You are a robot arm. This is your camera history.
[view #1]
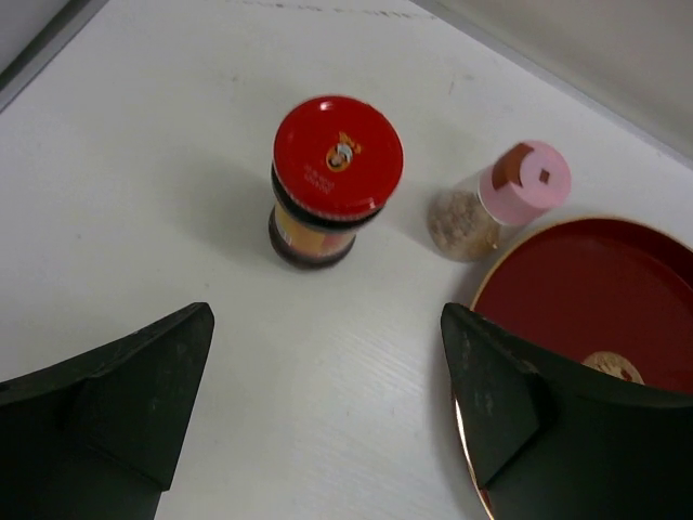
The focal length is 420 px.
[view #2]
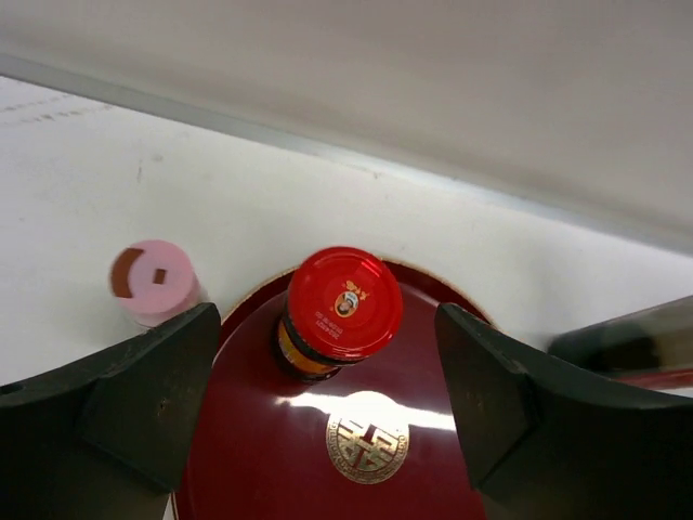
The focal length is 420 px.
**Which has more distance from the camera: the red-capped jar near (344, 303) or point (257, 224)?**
Point (257, 224).

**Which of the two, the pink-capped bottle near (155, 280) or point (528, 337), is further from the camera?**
Point (528, 337).

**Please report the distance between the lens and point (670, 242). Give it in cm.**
53.6cm.

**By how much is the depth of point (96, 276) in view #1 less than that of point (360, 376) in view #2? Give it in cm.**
6.2cm.

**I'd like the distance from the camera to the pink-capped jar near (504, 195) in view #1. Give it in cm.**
26.4cm.

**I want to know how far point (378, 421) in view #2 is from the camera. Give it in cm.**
35.2cm.

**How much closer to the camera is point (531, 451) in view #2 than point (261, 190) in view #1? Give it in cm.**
26.3cm.

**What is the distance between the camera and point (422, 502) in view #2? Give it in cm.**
33.7cm.

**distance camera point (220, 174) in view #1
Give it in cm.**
33.4cm.

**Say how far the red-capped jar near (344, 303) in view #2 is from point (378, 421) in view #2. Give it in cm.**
16.1cm.

